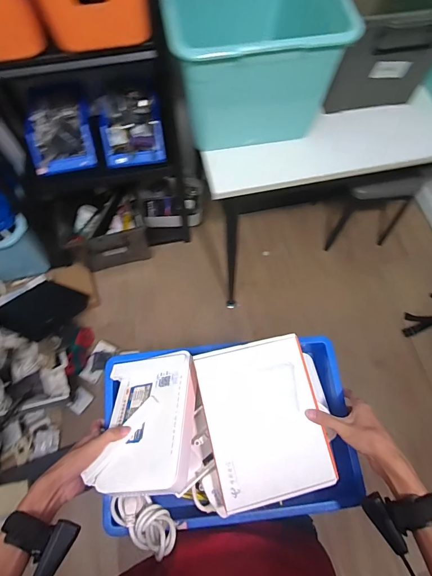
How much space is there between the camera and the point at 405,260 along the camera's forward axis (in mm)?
1760

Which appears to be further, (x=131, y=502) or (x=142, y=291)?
(x=142, y=291)

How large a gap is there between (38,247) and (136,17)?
3.656ft

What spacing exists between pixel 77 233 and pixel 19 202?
249 mm

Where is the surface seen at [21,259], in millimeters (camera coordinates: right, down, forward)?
(-899, -131, 1610)

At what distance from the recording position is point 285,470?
53.7 cm

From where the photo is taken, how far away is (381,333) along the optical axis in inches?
66.79

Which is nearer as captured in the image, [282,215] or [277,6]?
[277,6]

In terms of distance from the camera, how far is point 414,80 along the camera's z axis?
108.6 centimetres

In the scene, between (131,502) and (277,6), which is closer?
(131,502)

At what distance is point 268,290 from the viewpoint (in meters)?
1.681

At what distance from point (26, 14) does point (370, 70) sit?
0.943 meters

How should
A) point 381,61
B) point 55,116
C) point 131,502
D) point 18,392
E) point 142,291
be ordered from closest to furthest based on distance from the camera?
point 131,502 < point 381,61 < point 55,116 < point 18,392 < point 142,291

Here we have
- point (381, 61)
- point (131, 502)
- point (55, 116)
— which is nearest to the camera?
point (131, 502)

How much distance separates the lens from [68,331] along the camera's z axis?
157.2 centimetres

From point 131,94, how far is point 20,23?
1.837 ft

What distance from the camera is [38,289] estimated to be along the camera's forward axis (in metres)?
1.607

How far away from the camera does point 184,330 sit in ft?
5.467

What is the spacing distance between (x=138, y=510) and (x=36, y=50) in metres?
1.054

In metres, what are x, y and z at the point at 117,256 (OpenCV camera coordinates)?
(-0.480, -0.152, 1.693)

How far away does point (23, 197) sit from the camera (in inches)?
56.87

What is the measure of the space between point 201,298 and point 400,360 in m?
0.986

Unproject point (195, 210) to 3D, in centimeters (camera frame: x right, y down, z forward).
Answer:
(-9.9, -37.7, 168.3)
